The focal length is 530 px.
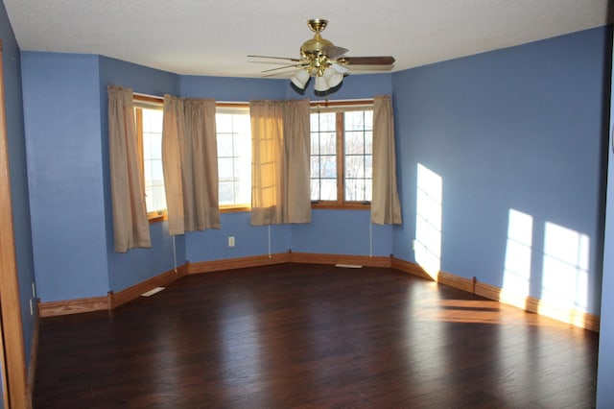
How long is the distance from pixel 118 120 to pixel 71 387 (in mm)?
2526

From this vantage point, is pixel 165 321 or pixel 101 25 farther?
pixel 165 321

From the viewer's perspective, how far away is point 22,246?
3750mm

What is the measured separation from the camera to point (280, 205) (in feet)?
21.9

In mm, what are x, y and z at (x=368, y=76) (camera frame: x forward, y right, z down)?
(6391, 746, -1545)

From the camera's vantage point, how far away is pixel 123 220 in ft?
16.6

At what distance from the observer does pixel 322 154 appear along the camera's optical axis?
6.73 metres

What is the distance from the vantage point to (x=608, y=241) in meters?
2.45

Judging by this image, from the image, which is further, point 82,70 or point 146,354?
point 82,70

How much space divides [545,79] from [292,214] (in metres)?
3.28

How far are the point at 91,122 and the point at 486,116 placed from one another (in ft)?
12.3

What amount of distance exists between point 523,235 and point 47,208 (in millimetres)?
4349

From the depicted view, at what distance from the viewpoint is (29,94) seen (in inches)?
184

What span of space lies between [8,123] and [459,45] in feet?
12.1

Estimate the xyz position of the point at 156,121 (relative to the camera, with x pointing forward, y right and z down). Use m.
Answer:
(5.87, -1.66, -0.92)

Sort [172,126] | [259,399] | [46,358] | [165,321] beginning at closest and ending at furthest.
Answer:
[259,399], [46,358], [165,321], [172,126]

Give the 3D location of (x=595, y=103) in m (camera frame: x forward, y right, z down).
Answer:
(4.19, 2.28, -0.80)

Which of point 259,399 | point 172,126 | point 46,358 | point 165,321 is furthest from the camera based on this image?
point 172,126

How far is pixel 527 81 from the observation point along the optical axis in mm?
4734

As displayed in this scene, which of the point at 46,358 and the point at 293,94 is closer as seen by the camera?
the point at 46,358

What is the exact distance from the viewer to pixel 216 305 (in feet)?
16.9

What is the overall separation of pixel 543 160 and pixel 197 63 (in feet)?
11.4

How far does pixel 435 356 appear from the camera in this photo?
152 inches
